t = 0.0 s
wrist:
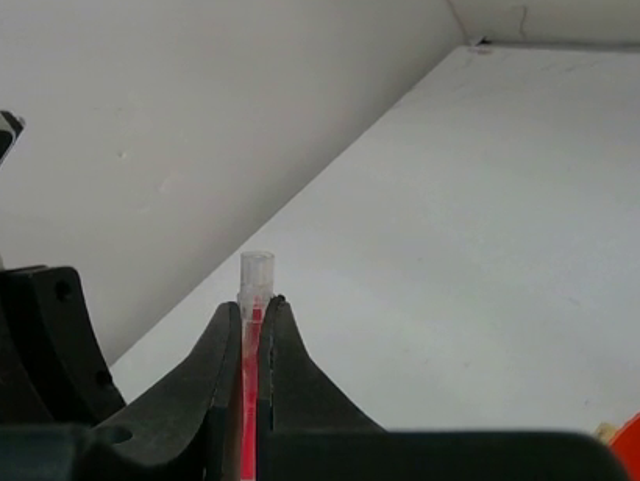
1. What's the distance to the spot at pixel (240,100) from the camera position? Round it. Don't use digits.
Seventy-three centimetres
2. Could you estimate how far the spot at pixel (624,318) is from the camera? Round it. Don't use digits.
Forty-two centimetres
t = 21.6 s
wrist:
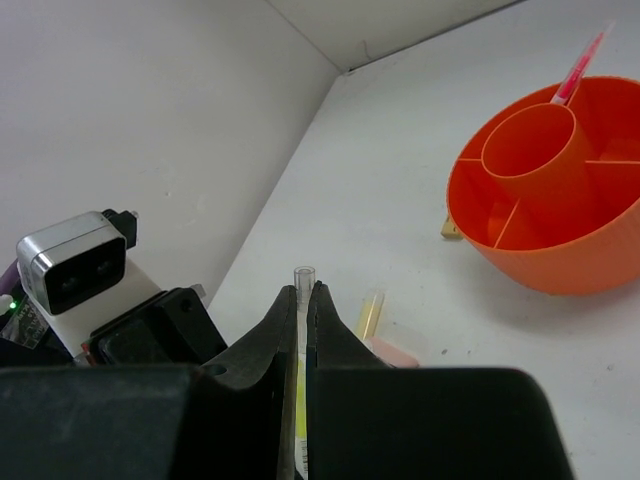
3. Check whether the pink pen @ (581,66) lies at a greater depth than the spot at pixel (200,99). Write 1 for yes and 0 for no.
0
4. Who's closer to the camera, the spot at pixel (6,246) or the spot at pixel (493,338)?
The spot at pixel (493,338)
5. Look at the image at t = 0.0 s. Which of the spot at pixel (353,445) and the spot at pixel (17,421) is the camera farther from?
The spot at pixel (17,421)
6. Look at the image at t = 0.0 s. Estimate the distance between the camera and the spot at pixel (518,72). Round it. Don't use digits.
Seventy centimetres
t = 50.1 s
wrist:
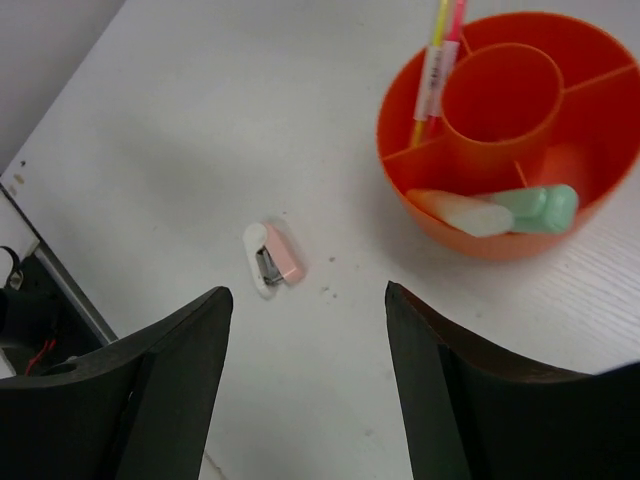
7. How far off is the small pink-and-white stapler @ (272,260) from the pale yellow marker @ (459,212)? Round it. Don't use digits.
Nineteen centimetres
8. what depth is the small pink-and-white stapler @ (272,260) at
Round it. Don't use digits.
Thirty-six centimetres
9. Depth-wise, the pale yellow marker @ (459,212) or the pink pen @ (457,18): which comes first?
The pale yellow marker
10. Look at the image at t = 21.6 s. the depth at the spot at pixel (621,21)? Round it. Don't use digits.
Forty-one centimetres
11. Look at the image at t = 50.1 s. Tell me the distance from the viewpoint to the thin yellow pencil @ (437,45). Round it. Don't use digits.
Twenty-six centimetres
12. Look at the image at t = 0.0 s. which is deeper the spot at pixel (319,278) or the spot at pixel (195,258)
The spot at pixel (195,258)
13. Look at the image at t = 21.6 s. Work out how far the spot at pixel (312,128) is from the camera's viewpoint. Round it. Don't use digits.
Eighty-five centimetres
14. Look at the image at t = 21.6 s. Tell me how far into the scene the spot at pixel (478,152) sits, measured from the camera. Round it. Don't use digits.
Thirty-three centimetres
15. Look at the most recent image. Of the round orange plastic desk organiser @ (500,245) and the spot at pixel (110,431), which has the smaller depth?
The spot at pixel (110,431)
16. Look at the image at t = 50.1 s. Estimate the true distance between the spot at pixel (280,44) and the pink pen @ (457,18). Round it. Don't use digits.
Twenty-five centimetres
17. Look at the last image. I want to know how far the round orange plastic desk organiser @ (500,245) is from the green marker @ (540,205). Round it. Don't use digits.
Five centimetres
